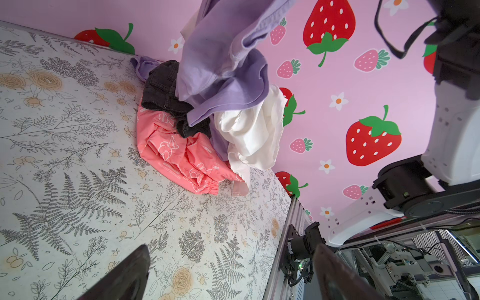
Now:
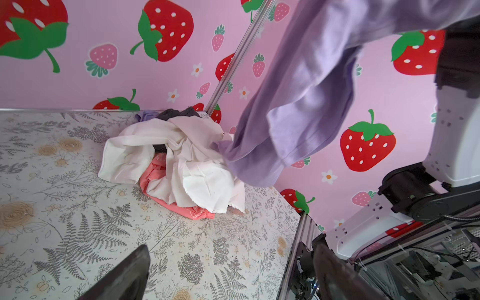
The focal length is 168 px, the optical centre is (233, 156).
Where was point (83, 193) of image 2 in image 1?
[65, 147]
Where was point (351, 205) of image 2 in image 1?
[342, 196]
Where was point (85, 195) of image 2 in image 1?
[68, 150]
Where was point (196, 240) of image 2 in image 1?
[197, 216]
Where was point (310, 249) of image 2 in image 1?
[300, 233]
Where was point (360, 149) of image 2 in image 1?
[364, 144]
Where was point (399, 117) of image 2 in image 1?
[412, 119]
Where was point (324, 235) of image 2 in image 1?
[317, 223]
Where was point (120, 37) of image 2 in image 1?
out of view
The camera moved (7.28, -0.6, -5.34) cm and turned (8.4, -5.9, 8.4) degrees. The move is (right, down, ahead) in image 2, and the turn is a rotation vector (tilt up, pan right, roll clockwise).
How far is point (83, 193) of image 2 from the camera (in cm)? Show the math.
Same point in image 1: (65, 147)
Lens distortion: small
Without the rotation = (65, 147) rotated by (-8.4, 5.9, -8.4) degrees = (97, 193)
Parallax in x = 97 - 83 = 14 px
Pixels from centre = 97 - 233 = -136 px
Depth = (focal length * move right - pixels from centre * move ahead) / parallax = (168 * 7.28 - (-136) * (-5.34)) / 14 = (1223.04 - 726.24) / 14 = 496.8 / 14 = 35.5 cm
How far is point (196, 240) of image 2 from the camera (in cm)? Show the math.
Same point in image 1: (197, 216)
Lens distortion: small, but non-square pixels can throw off triangulation
Depth by eye ~ 41.7 cm
